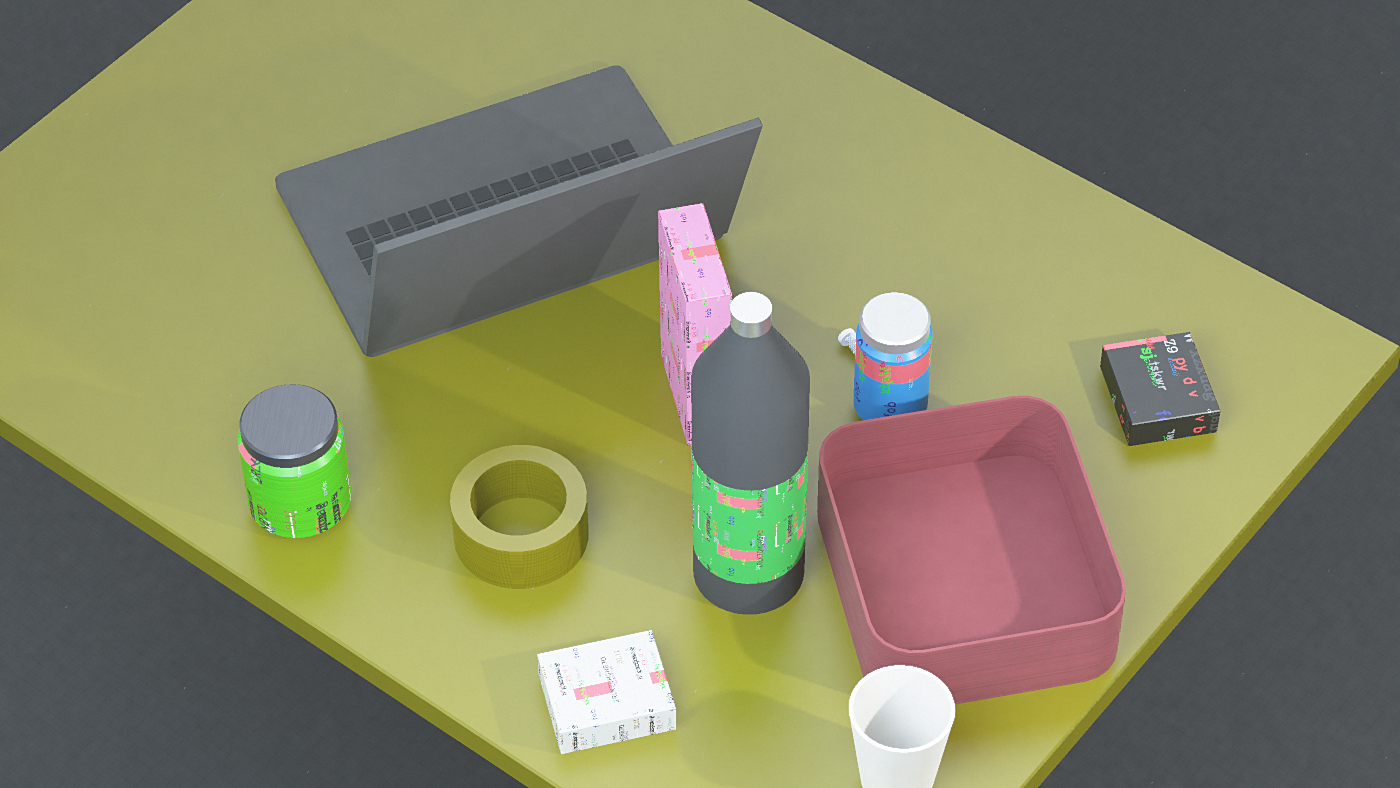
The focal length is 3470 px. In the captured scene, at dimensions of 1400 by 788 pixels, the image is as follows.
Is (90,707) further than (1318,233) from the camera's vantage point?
No

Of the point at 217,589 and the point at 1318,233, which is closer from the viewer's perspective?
the point at 217,589

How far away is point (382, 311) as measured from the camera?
2804 millimetres

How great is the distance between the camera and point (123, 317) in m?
2.917

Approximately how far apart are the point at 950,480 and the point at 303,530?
519mm

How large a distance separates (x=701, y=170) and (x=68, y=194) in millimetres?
582

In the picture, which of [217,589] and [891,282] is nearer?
[891,282]

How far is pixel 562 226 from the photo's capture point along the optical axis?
2799mm

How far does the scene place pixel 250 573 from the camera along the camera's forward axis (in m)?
2.742

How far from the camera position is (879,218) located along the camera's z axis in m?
2.986

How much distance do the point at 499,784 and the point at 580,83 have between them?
70.4cm

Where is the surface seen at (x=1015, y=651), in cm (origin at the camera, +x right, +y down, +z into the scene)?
(23.8, 19.4, 261.9)

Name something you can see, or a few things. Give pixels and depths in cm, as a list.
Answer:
- cup [900, 726]: 260.8 cm
- box [606, 692]: 263.0 cm

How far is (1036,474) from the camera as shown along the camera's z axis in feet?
9.181

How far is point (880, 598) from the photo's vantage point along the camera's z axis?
2.719 m

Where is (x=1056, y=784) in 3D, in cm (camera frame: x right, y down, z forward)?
(34.2, 37.4, 333.0)

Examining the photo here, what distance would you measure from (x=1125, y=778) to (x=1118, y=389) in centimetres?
63.5

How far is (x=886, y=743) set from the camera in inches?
103.11
